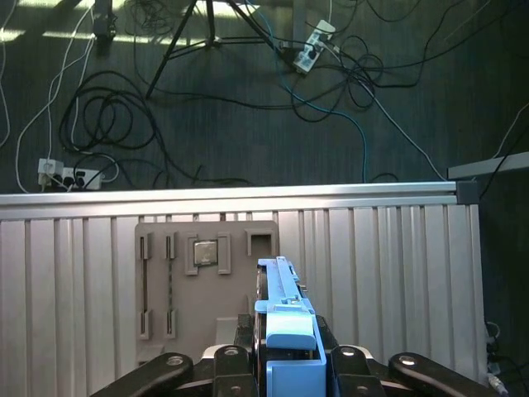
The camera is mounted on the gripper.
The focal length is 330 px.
Operator: Cropping slivers off the image's upper edge, which object is lost sooner, the small square chip at <205, 253> or the power strip?
Robot: the power strip
Operator: If the power strip is towed to the left on screen, is it being pulled toward the disk?
Robot: no
Operator: So that the arms' paths don't cross, which object should the right-hand arm in the image handle, the power strip or the small square chip at <205, 253>?
Robot: the small square chip
Operator: A laser rangefinder at the camera fires one pulse that strikes both the power strip and the grey fixture. Does the reflection off the power strip come back earlier?
Robot: no
Operator: From the camera's view, to catch the disk before it topples sideways into the grey fixture, put the support on its right or left side?
Robot: left
Operator: Using screen coordinates where y increases downward, is the dy needed to move a cursor from the small square chip at <205, 253> to the power strip positive or negative?
Robot: negative
